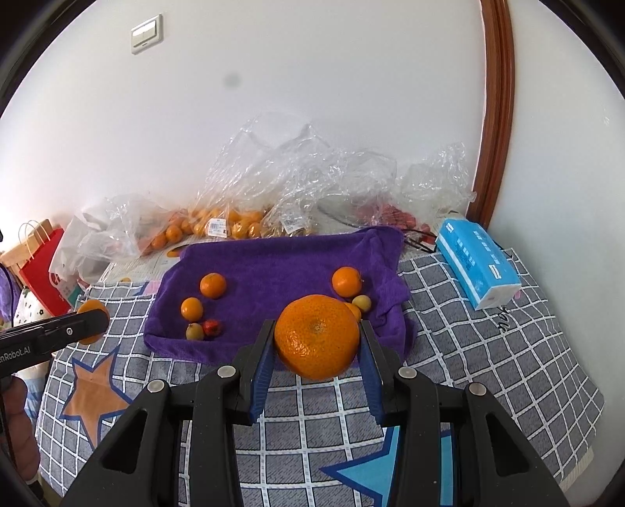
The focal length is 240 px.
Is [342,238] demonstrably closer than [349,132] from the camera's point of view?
Yes

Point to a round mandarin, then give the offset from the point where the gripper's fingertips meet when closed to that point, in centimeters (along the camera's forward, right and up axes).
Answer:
[317,337], offset (-3.3, -0.1, 0.7)

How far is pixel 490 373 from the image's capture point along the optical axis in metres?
0.22

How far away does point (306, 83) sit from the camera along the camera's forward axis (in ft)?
1.22

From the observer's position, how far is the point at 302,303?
11.0cm

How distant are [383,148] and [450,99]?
21.1cm

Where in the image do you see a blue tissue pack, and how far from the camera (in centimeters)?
(479, 264), 28.5 centimeters

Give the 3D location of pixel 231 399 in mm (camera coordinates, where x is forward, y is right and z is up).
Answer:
(67, -28, -44)

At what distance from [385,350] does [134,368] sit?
332mm

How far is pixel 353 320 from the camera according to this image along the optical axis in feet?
0.35

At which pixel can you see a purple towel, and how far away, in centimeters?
(274,261), 40.1 centimeters

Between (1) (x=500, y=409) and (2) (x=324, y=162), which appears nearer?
(1) (x=500, y=409)

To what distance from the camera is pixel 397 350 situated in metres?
0.25

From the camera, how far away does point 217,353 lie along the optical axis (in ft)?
0.82

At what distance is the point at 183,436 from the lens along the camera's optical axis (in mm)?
183

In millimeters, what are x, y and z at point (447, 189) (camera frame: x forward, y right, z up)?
(425, 267, 157)

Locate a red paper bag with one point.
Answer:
(43, 269)

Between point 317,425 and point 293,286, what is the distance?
202 mm

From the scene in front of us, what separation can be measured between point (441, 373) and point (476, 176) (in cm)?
51.7

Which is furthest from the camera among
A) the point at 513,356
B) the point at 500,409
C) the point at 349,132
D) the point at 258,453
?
the point at 349,132

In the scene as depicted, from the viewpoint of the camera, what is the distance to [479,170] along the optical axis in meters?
0.47
